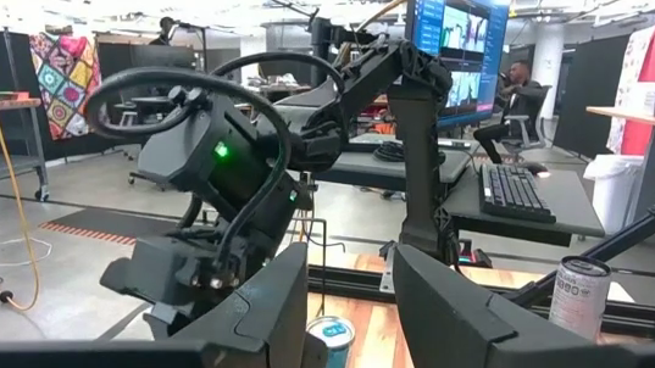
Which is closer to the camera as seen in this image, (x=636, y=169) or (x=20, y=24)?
(x=636, y=169)

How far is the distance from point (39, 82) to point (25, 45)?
438 mm

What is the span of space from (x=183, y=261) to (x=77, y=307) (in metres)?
2.35

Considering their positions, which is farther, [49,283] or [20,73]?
[20,73]

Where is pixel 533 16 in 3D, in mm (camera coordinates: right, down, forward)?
(2581, -2103, 5032)

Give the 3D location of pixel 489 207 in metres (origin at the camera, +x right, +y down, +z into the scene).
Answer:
(0.383, 0.057, 0.944)

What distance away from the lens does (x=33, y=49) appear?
15.609 ft

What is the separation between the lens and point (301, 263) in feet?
0.30

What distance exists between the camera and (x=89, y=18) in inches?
210.57

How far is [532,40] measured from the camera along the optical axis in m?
5.14

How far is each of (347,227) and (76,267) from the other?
6.500 ft

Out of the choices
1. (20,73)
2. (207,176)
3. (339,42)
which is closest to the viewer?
(207,176)

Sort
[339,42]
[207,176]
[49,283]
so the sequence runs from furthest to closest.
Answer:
[49,283]
[339,42]
[207,176]

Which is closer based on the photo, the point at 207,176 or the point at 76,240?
the point at 207,176

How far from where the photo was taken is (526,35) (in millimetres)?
5140

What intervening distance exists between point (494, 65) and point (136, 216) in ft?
10.20

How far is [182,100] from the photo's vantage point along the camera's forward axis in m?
0.27

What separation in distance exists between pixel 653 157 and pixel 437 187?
10.303 ft

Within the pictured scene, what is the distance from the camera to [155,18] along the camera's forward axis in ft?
17.47

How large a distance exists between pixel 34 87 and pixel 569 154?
6713 millimetres

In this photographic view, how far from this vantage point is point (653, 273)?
2.68m

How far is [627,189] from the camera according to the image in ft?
9.84

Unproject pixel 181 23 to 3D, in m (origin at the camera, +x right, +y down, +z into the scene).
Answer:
(-1.916, -2.094, 5.114)
